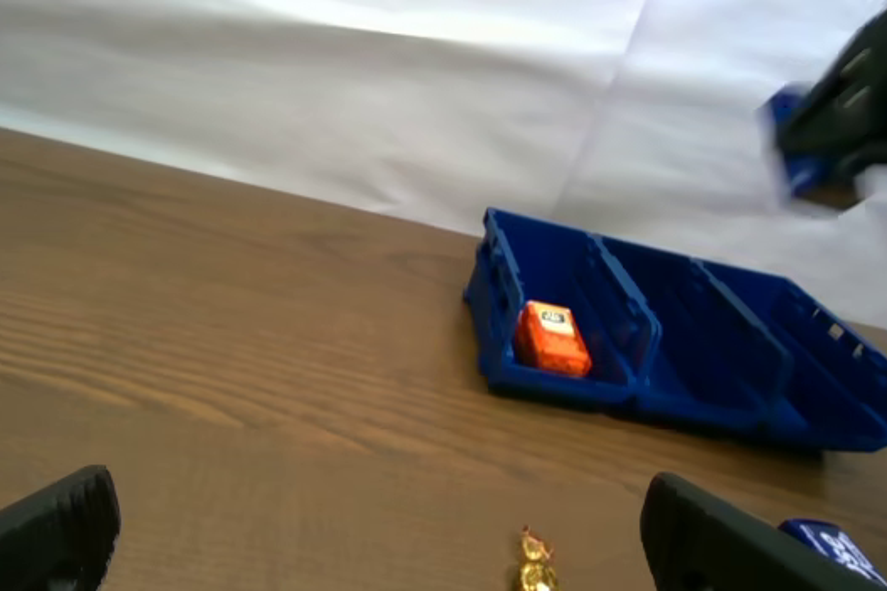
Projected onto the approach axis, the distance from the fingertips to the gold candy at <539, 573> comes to 0.122 m.
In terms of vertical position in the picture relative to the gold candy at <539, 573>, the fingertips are further up.
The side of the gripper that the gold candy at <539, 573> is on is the right.
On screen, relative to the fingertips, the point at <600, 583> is lower.
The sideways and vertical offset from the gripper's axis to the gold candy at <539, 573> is 0.080 m to the right and 0.173 m down.
